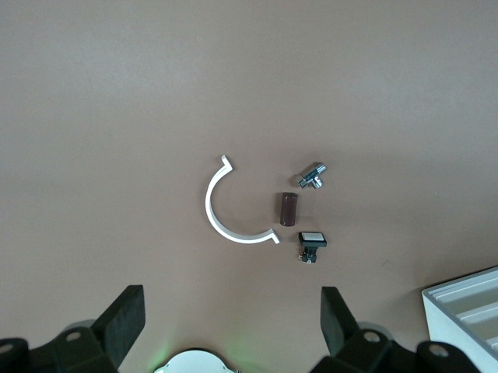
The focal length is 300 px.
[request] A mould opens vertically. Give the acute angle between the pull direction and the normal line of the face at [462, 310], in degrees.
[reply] 74°.
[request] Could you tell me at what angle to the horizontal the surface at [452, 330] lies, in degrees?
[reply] 88°.
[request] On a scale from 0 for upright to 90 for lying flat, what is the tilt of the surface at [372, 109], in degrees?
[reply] 90°.
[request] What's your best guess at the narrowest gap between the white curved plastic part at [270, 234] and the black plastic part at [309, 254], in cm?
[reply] 4 centimetres.
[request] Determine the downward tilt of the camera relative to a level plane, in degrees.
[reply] 75°.
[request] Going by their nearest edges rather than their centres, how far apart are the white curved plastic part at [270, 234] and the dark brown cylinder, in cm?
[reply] 2 centimetres.
